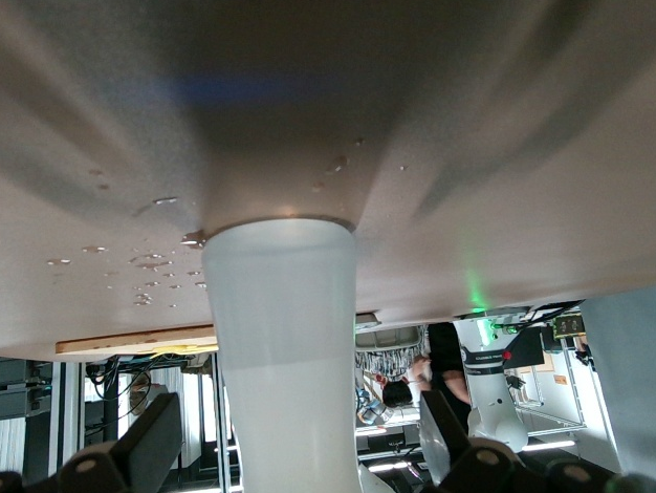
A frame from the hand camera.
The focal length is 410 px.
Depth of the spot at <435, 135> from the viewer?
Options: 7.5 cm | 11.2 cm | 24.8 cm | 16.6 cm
11.2 cm
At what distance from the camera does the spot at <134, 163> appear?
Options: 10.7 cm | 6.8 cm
10.7 cm
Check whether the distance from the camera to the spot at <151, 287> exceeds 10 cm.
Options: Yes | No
Yes
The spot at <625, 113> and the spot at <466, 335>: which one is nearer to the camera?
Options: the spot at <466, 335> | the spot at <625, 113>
the spot at <625, 113>
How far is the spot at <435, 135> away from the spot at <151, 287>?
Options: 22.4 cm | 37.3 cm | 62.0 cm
22.4 cm
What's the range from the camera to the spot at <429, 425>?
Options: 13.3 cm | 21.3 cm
13.3 cm
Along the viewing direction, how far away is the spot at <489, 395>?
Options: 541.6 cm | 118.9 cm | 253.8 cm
118.9 cm
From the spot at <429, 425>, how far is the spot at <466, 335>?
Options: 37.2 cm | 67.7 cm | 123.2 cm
123.2 cm
